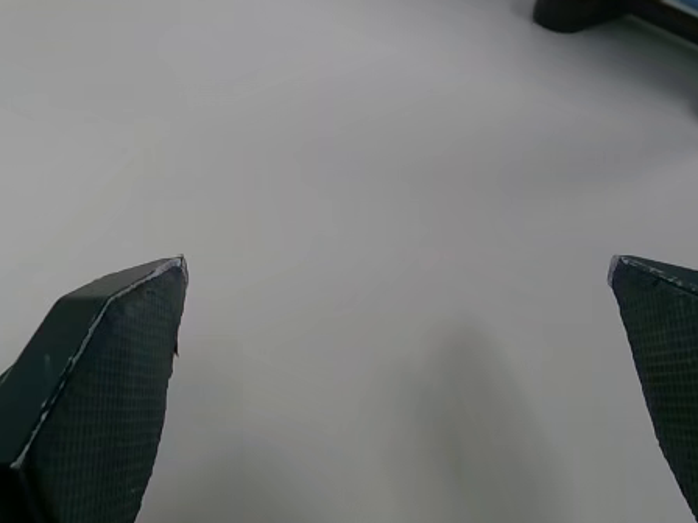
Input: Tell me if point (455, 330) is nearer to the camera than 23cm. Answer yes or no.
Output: Yes.
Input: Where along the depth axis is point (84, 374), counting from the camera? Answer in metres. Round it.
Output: 0.07m.
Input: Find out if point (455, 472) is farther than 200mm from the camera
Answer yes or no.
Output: No.
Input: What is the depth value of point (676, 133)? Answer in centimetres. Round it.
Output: 20cm.
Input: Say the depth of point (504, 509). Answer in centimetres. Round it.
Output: 11cm.
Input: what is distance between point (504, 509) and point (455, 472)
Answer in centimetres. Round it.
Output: 1cm.
